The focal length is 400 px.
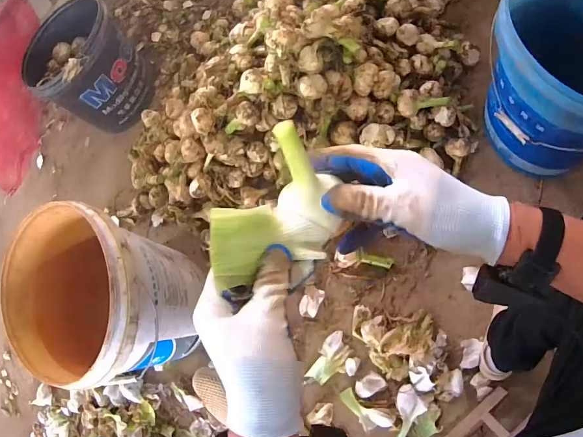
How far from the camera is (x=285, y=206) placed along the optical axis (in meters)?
0.34

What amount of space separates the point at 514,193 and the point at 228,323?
2.387ft

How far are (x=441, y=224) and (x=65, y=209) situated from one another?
61.3 centimetres

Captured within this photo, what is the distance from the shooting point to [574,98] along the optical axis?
46.1 cm

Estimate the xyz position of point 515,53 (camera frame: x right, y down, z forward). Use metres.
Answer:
(0.326, -0.242, 0.491)

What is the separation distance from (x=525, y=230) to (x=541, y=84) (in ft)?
1.11

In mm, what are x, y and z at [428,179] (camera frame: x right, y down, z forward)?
(105, -29, 296)

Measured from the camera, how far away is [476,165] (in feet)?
2.69

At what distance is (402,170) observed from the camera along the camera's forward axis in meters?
0.30

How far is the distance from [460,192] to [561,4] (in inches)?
21.13

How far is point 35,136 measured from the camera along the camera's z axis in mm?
1165

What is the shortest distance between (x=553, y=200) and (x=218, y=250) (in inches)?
30.98

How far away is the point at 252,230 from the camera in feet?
1.02

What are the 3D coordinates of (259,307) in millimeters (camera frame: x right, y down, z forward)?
(-24, 64, 287)

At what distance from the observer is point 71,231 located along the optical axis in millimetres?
655

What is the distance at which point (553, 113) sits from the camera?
0.49 metres

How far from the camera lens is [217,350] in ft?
0.95
